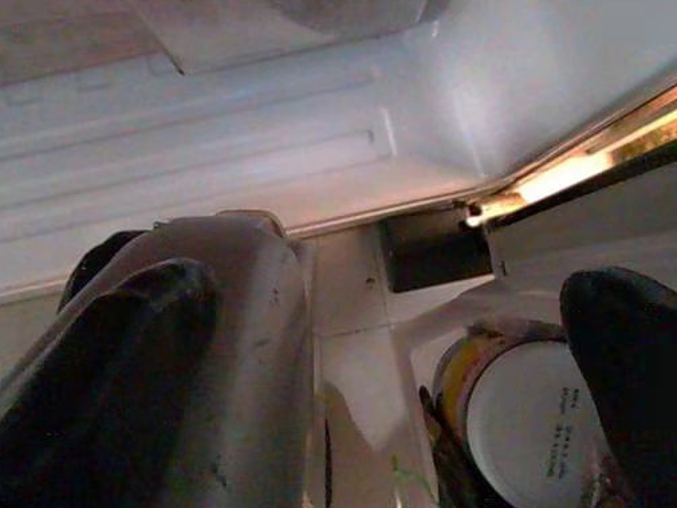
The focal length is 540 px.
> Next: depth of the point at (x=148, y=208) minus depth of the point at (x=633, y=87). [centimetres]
Approx. 15.2 centimetres
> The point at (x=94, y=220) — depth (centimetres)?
Approx. 37.1 centimetres
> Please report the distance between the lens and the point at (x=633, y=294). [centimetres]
Approx. 8.2 centimetres
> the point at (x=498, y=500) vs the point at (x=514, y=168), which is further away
The point at (x=514, y=168)
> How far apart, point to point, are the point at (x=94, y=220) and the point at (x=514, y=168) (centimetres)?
Approx. 28.1 centimetres
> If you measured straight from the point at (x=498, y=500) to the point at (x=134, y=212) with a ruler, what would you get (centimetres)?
Approx. 27.8 centimetres
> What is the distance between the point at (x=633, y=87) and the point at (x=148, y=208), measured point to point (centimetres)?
Approx. 29.2 centimetres
